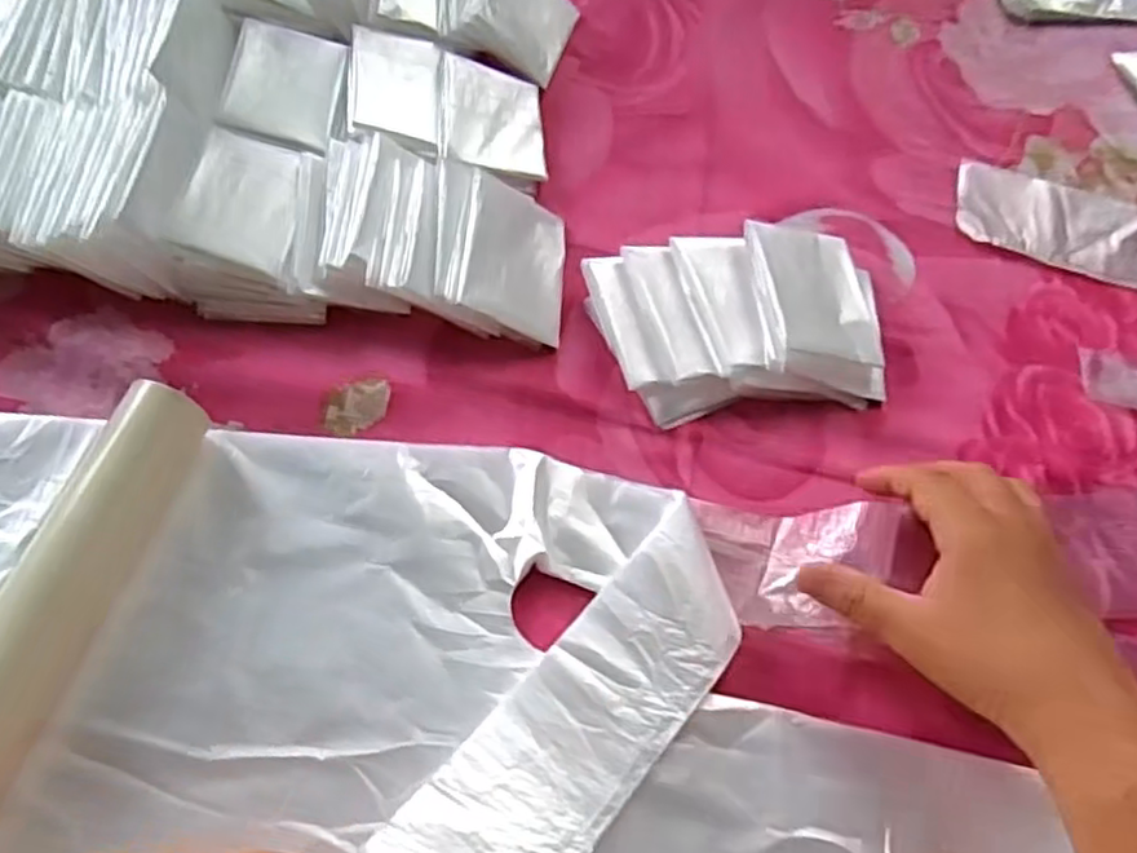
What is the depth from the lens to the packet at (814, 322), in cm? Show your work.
Opposite edges: (745, 221), (884, 400)
Physical span across the view: about 11.8 cm
Apparent span = sqrt((884 - 745)^2 + (400 - 221)^2) = 227 px
Focal length: about 870 px
Depth = focal length * physical span / apparent span = 870 * 11.8 / 227 = 45.2 cm
